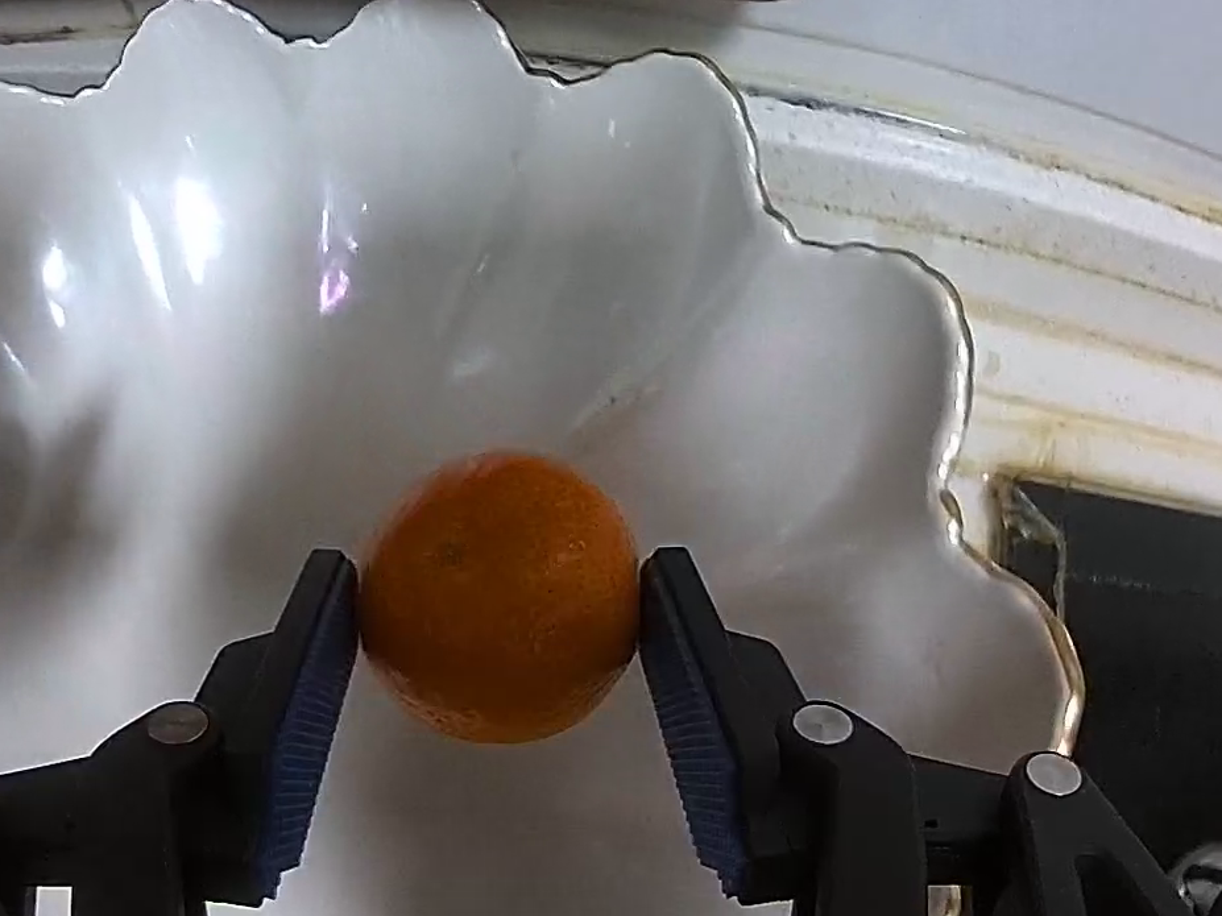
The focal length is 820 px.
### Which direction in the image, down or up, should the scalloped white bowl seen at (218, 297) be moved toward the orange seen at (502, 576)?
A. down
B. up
A

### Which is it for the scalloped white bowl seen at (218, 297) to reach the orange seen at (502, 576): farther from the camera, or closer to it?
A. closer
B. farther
A

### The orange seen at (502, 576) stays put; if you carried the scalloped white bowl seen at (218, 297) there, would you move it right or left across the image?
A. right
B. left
A

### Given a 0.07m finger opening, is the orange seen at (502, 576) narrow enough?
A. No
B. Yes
B

